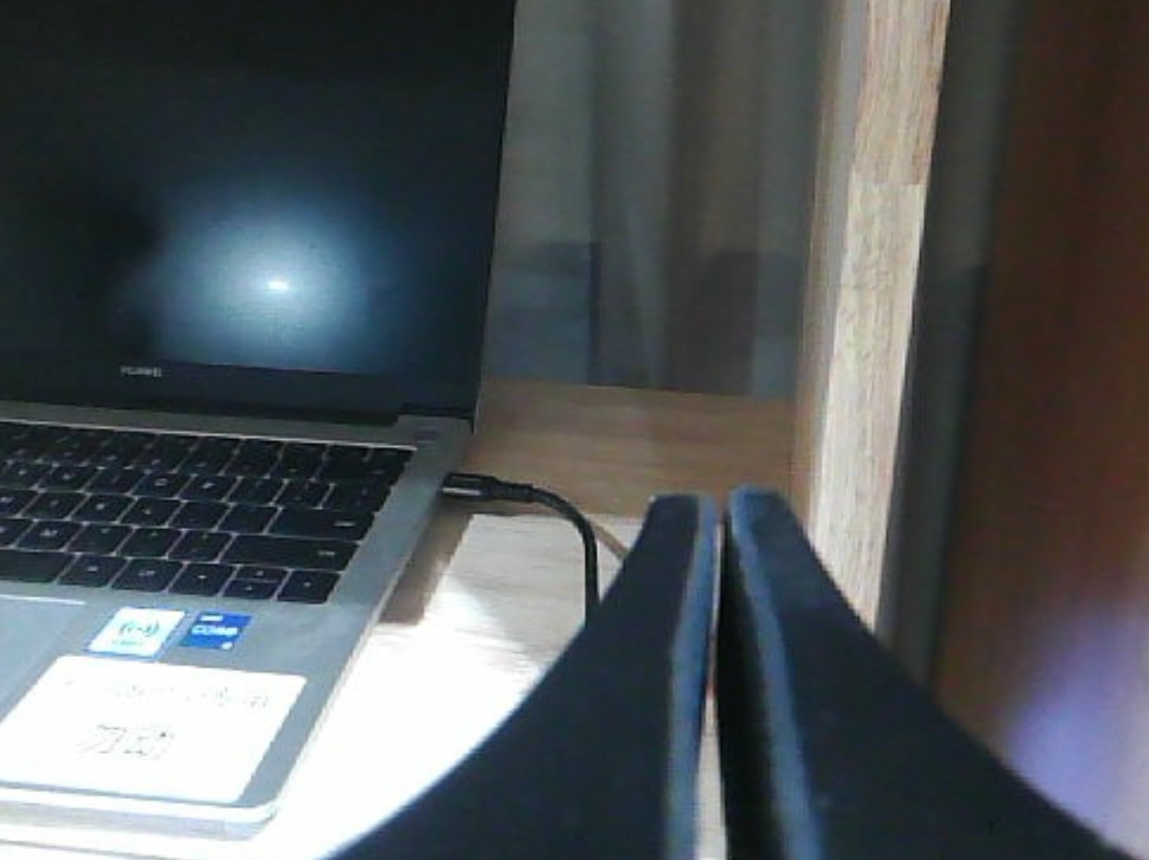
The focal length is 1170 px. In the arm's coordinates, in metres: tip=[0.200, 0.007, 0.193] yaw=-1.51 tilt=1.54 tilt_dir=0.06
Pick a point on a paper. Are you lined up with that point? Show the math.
Paper: at (138, 728)
Going straight down, the gripper lands: below the picture
Error right in the picture ≈ -0.164 m
Error up in the picture ≈ 0.177 m
Picture right, in the arm's axes = (cos(yaw), sin(yaw)) = (cos(-1.51), sin(-1.51)) = (0.061, -0.998)
Picture up, in the arm's axes = (-sin(yaw), cos(yaw)) = (0.998, 0.061)
Move = error right · picture right + error up · picture up = -0.164 · (0.061, -0.998) + 0.177 · (0.998, 0.061) = (0.167, 0.174) m
Goal = tip + move = (0.200, 0.007) + (0.167, 0.174) = (0.367, 0.181) m
Distance to move = √(0.167² + 0.174²) = 0.241 m
Lined up (within 0.02 m)? 0.241 ≥ 0.02, so no
